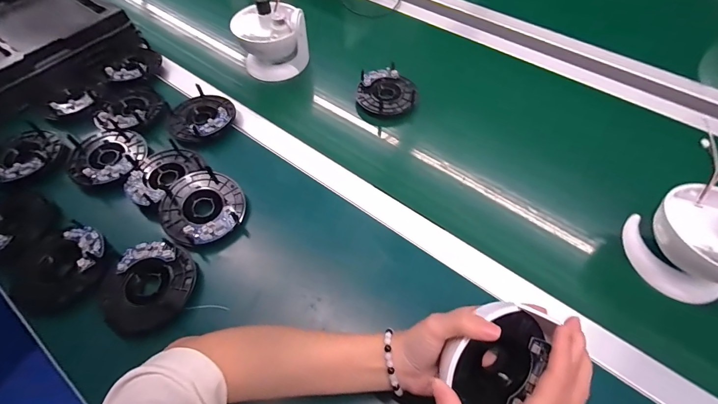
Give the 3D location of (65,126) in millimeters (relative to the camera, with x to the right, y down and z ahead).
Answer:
(-478, -123, 557)

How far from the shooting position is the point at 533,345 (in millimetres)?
295

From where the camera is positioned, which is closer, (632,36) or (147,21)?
(147,21)

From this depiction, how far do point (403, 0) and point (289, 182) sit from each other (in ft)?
1.754

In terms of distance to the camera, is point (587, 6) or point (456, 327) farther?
point (587, 6)

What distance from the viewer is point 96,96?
1.833ft

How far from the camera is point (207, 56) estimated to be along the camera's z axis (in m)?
0.644

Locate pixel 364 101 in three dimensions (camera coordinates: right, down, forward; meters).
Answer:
(0.009, -0.166, 0.566)

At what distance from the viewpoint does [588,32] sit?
3.107 feet

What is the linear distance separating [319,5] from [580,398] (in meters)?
0.891

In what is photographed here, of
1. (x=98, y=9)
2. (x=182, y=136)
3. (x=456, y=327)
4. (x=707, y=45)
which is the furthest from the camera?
(x=707, y=45)

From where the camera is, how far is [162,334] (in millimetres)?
378

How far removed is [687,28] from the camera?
79.3cm

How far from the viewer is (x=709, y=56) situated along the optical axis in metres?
0.771

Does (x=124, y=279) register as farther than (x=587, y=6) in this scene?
No

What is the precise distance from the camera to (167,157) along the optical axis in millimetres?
495

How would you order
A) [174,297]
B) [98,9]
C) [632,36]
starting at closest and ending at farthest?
1. [174,297]
2. [98,9]
3. [632,36]

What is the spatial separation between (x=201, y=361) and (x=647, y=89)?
886mm

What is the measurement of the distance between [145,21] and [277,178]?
1.387ft

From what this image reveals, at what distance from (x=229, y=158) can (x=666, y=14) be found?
1.047 m

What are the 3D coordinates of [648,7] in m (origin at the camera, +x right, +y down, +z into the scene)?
(0.709, -0.477, 0.841)

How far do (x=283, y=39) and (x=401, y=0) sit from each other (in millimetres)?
344

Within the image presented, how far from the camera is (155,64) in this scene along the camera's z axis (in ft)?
2.039
